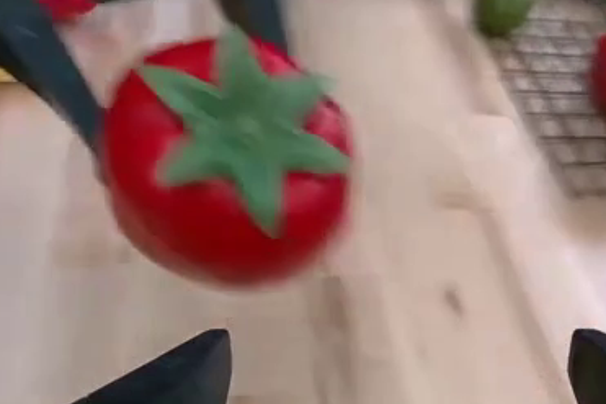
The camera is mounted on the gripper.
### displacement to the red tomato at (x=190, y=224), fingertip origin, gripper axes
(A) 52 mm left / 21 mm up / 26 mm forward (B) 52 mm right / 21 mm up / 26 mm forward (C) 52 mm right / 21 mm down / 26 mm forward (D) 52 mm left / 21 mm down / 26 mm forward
(A)

